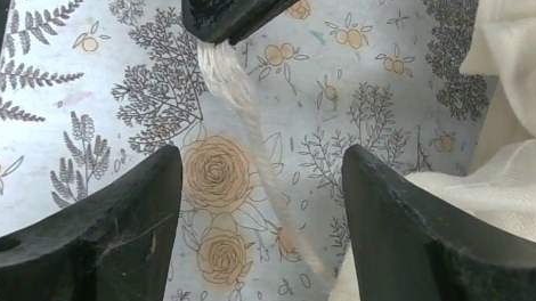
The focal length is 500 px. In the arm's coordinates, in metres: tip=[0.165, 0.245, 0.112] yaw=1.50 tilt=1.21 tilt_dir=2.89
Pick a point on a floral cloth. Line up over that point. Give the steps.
Floral cloth: pixel (354, 58)
Going straight down, the gripper lands at: (171, 190)
Offset right in the picture ≈ 0.112 m
Offset up in the picture ≈ 0.087 m
Picture right, in the arm's axes = (cos(yaw), sin(yaw)) = (cos(1.50), sin(1.50)) = (0.071, 0.997)
Picture up, in the arm's axes = (-sin(yaw), cos(yaw)) = (-0.997, 0.071)
Move = offset right * picture right + offset up * picture up = 0.112 * (0.071, 0.997) + 0.087 * (-0.997, 0.071) = (-0.079, 0.118) m
New position = tip + move = (0.165, 0.245) + (-0.079, 0.118) = (0.086, 0.363) m
Distance to move = sqrt((-0.079)^2 + 0.118^2) = 0.142 m
Lined up before the move (within 0.02 m)? 0.142 >= 0.02, so no
